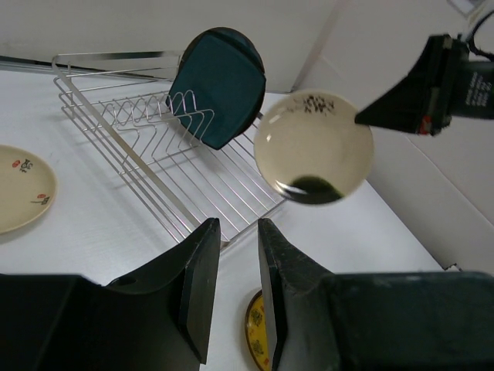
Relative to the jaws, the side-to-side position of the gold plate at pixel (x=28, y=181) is 31 cm left.
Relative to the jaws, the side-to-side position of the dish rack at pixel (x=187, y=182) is 11 cm left.
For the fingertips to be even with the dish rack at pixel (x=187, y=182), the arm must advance 29 cm.
